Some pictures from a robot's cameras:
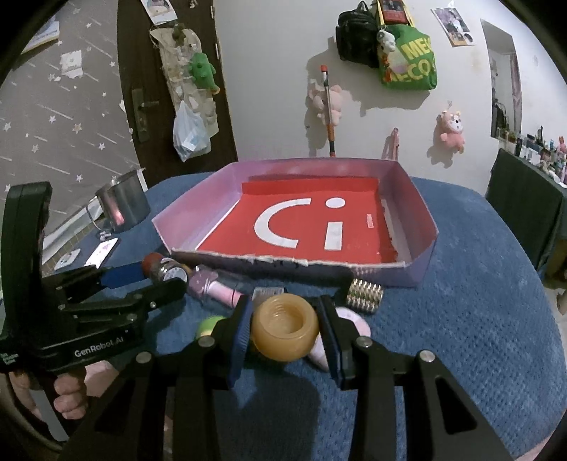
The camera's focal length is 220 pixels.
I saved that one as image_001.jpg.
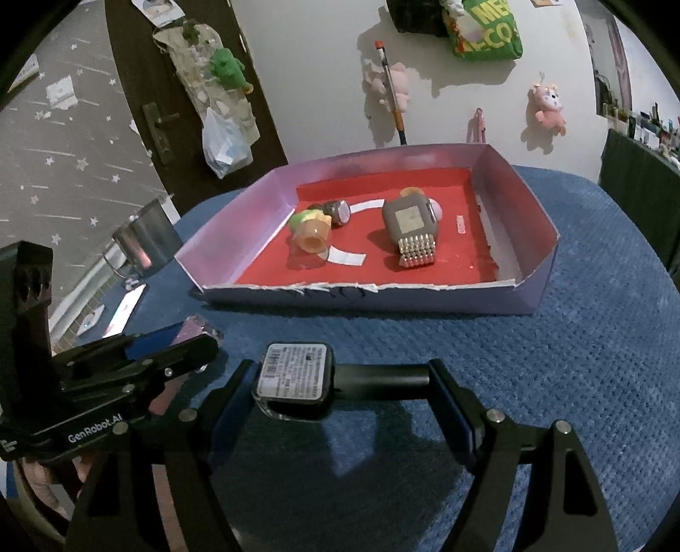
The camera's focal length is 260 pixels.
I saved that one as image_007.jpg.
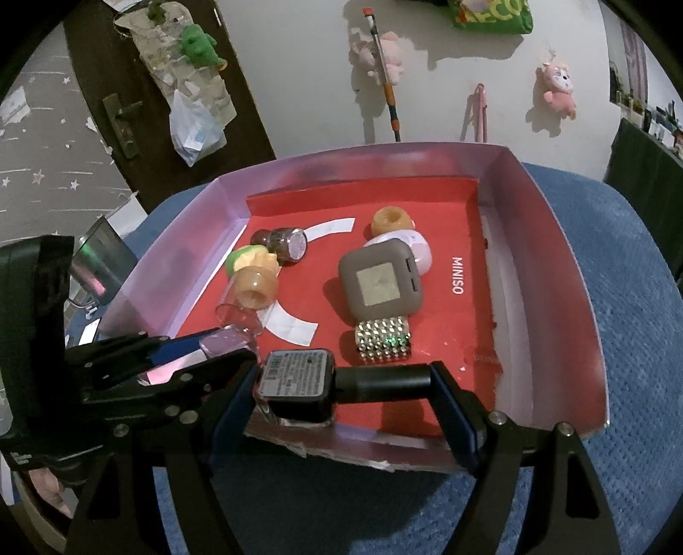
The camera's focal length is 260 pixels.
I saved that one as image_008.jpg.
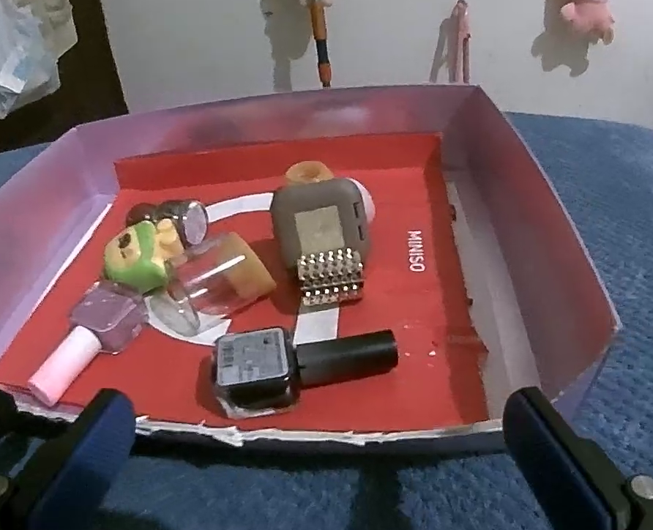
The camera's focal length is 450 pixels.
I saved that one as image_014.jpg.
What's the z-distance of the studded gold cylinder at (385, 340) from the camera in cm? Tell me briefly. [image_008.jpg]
13.9 cm.
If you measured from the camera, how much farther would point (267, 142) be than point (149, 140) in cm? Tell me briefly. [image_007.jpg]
59.6 cm more distance.
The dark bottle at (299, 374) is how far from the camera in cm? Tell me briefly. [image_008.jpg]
Around 10.8 cm.
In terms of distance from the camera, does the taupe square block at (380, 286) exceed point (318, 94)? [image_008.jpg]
no
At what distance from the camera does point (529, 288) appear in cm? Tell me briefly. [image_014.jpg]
Approximately 19.3 cm.
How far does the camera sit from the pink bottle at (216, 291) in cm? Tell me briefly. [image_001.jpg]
20.9 cm.
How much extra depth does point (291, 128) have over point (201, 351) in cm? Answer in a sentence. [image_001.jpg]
Point (291, 128) is farther by 116.9 cm.
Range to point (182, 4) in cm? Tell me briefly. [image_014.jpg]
Somewhere near 111.8 cm.
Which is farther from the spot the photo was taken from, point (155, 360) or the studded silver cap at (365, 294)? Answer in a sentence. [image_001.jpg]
I'd go with the studded silver cap at (365, 294).
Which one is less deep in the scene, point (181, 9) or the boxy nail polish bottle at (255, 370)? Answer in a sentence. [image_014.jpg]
The boxy nail polish bottle at (255, 370) is closest.
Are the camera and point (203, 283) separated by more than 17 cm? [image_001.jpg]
yes
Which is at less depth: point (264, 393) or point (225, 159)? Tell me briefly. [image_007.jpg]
Point (264, 393).
